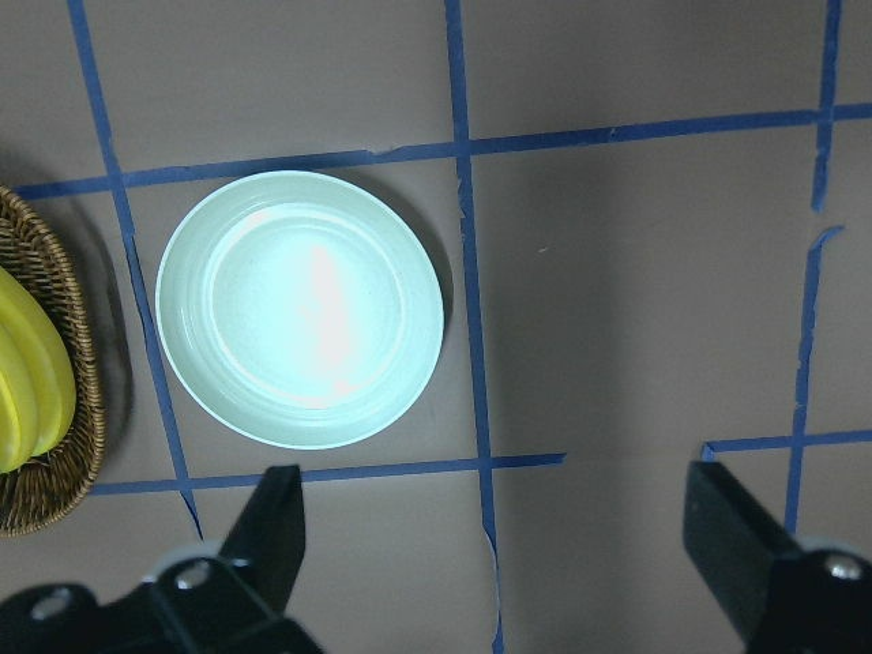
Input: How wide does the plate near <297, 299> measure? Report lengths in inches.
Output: 7.7
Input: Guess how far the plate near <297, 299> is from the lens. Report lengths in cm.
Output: 45.2
